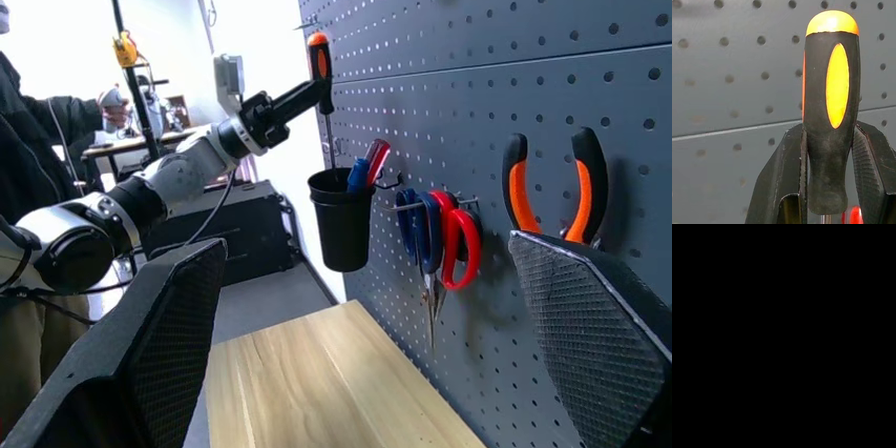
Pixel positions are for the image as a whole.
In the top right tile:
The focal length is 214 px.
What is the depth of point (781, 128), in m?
0.166
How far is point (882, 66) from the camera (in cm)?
18.5
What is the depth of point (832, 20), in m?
0.081
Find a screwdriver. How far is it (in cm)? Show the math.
Location: (830, 115)
Edges: (803, 123), (855, 124)
Span in the image = sqrt((855 - 803)**2 + (124 - 123)**2) = 52 px
True span ~ 2.1 cm
Depth = focal length * true span / span in the image = 214 * 2.1 / 52 = 8.6 cm
